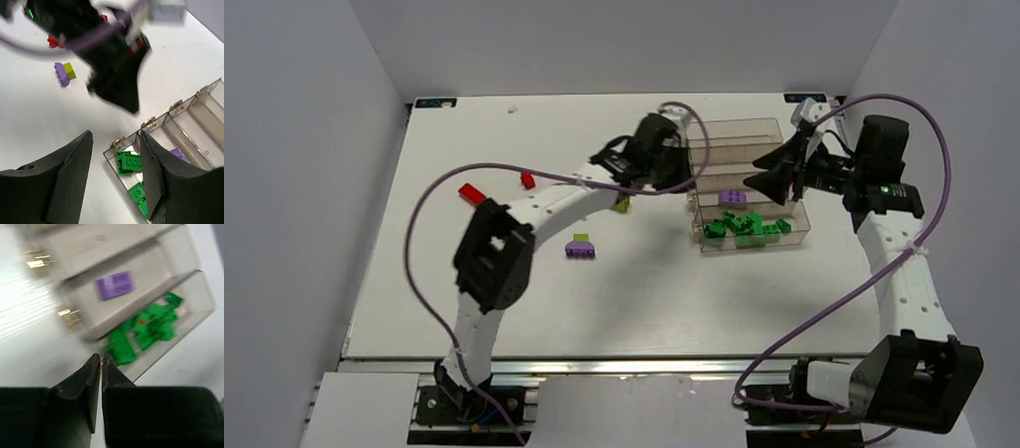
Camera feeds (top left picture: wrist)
I'd like the distance from the camera to the green legos seen at (133, 163). -> Roughly 0.360 m.
How much distance separates the camera from the point at (75, 26)? -> Roughly 0.216 m.
How far is the point at (130, 144) from me, looking through this camera? -> Roughly 0.404 m.
Compare the depth of the point at (142, 9) and the point at (42, 41); which is closer to the camera? -> The point at (142, 9).
How far back from the lens is the point at (189, 13)? -> Roughly 0.608 m.
is the point at (161, 85) closer than 0.2 m to the camera -> Nope.
Could you tell me how far apart the green legos seen at (133, 163) and the point at (73, 109) really are? -> Roughly 0.207 m.
Checking: how far is the point at (73, 109) from my camera right now? -> Roughly 0.468 m.
